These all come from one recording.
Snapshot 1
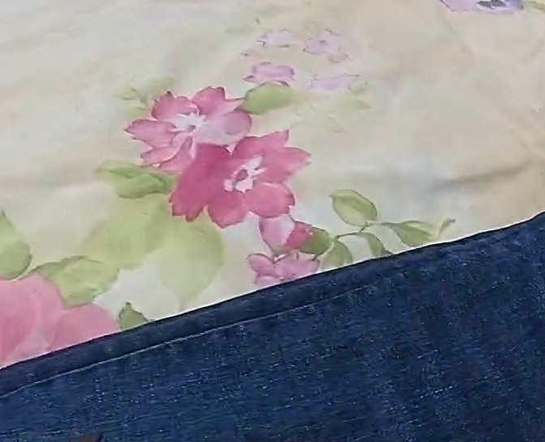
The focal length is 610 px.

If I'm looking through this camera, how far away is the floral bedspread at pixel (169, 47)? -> Looks like 0.421 m.
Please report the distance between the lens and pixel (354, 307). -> I'd estimate 0.228 m.
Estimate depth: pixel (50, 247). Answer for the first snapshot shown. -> It's roughly 0.270 m from the lens.
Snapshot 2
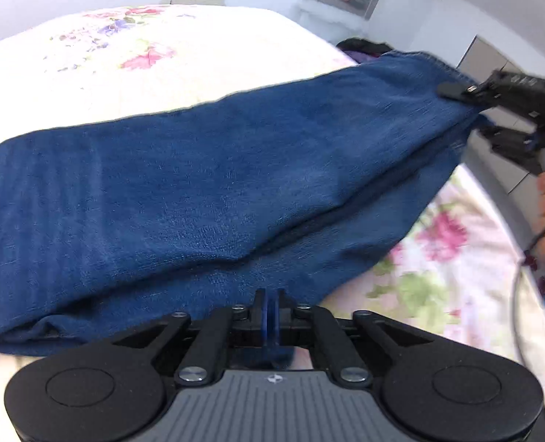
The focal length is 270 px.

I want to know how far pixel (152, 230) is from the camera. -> The depth is 0.184 m.
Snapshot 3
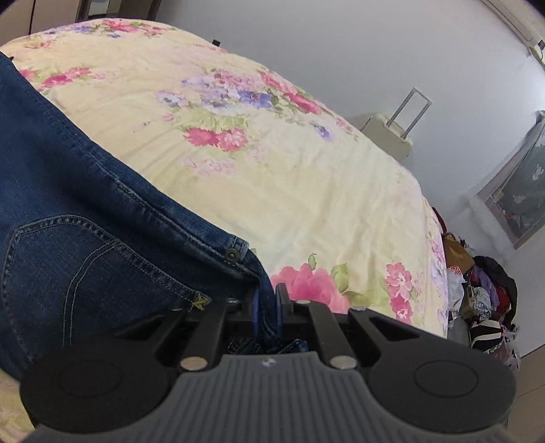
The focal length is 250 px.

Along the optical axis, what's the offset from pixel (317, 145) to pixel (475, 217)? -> My estimate is 1.084 m.
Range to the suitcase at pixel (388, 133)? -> Close to 1.513 m.
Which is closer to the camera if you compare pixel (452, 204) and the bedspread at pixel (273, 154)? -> The bedspread at pixel (273, 154).
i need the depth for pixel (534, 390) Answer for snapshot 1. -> 0.194 m, roughly.
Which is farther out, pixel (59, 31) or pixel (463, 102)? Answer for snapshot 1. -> Probably pixel (59, 31).
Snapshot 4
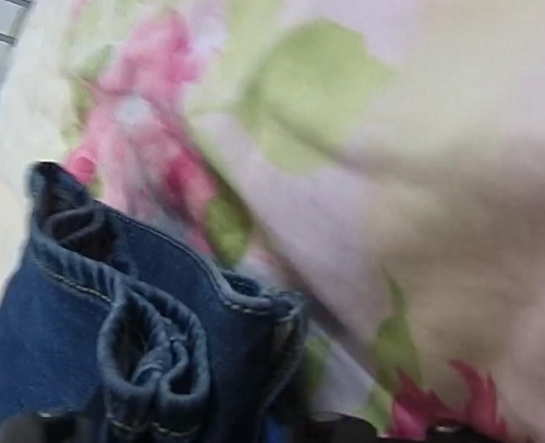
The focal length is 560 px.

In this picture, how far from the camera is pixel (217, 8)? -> Depth: 0.170 m.
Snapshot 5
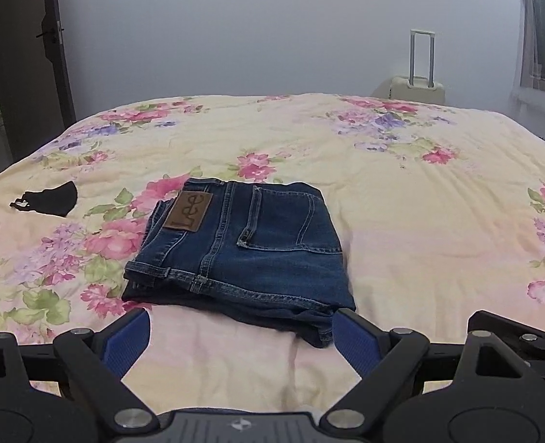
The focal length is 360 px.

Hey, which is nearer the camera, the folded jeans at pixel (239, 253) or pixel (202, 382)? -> Pixel (202, 382) is closer.
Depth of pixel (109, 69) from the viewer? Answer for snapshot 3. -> The camera is 0.454 m from pixel (109, 69).
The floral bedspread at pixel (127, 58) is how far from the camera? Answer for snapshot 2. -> Somewhere near 0.354 m.
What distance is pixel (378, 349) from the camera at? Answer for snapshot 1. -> Roughly 0.213 m from the viewpoint.
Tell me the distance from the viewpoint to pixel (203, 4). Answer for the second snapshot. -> About 1.338 m from the camera.
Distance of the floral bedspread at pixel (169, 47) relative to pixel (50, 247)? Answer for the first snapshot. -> Looks like 0.208 m.
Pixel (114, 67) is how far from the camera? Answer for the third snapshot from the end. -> Roughly 0.467 m.
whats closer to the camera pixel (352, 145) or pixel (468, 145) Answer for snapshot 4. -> Closer: pixel (468, 145)
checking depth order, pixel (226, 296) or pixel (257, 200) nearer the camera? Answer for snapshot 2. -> Pixel (226, 296), by the look of it.
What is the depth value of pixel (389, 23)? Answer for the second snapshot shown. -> About 2.134 m.
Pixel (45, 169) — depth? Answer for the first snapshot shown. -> 0.320 m, roughly.
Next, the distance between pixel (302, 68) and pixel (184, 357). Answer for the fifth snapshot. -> Close to 2.210 m.
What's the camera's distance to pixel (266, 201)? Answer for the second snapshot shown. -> Close to 0.209 m.
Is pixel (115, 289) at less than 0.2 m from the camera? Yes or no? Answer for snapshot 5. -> No
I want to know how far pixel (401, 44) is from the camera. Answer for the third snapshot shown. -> Roughly 1.246 m.
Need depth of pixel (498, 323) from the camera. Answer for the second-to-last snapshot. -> Its depth is about 0.083 m.
